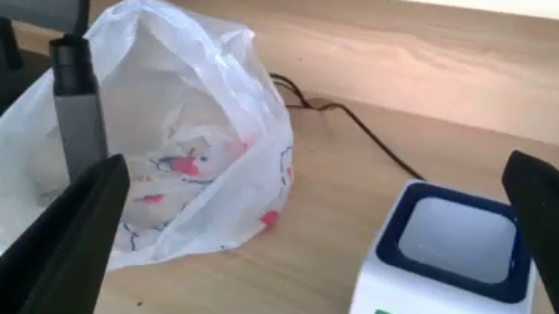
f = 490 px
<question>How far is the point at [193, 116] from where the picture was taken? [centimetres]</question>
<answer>about 54.0 cm</answer>
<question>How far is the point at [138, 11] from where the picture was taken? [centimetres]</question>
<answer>about 49.2 cm</answer>
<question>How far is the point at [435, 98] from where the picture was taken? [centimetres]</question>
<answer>about 61.5 cm</answer>
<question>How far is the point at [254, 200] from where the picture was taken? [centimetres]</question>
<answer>about 36.5 cm</answer>
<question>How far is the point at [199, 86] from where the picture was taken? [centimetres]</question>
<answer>about 53.2 cm</answer>
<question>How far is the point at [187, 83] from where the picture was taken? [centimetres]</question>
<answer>about 53.5 cm</answer>
